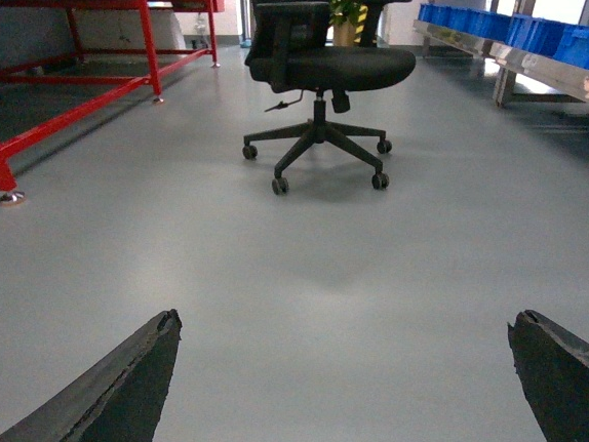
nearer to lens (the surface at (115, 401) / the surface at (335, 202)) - The surface at (115, 401)
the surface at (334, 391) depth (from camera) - 76cm
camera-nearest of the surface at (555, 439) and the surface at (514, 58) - The surface at (555, 439)
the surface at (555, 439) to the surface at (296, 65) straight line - 139cm
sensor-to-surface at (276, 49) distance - 132cm
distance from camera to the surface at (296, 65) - 135cm
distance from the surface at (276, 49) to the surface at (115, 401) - 137cm
